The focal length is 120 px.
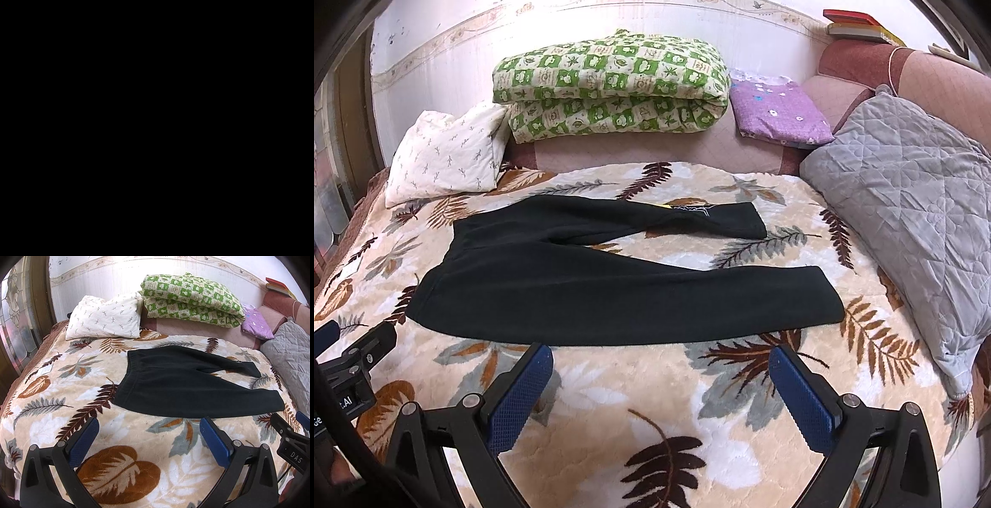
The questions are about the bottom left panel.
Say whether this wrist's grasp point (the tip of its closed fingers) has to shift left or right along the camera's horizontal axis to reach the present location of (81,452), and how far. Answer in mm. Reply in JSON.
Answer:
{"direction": "left", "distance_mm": 51}

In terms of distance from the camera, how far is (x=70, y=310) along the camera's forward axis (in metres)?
0.79

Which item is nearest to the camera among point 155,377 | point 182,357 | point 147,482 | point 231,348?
point 147,482

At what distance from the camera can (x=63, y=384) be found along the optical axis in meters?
0.29

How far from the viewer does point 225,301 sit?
33.5 cm

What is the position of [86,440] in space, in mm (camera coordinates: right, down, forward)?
(-51, 47, 81)

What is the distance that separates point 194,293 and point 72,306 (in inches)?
40.71

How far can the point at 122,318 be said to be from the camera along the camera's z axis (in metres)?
0.46

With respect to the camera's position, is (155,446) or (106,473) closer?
(106,473)

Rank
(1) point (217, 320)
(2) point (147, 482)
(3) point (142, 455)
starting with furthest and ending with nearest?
1. (1) point (217, 320)
2. (3) point (142, 455)
3. (2) point (147, 482)

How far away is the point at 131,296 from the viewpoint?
1.775 ft

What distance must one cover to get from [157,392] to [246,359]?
48.6 centimetres

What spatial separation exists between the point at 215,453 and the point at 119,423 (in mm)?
190

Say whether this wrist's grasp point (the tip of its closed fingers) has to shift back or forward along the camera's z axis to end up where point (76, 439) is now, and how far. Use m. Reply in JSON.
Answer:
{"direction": "back", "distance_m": 0.062}

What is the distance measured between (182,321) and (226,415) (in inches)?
19.13

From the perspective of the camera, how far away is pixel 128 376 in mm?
301

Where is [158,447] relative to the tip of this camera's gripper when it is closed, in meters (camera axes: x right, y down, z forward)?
(0.017, 0.080, 0.059)

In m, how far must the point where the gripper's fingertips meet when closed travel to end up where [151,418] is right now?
0.11

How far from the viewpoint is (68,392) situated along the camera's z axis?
0.887ft

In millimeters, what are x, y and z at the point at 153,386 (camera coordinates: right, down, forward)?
(12, 8, 281)

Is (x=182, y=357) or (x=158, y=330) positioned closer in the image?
(x=182, y=357)

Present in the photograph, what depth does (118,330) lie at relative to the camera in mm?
472

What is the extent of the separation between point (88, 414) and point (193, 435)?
223 mm

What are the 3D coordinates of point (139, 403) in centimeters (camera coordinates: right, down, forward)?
(-2.0, 4.4, 25.5)

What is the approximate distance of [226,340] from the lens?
52.9 centimetres

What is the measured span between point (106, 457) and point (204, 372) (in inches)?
13.15

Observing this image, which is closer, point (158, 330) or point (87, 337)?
point (87, 337)
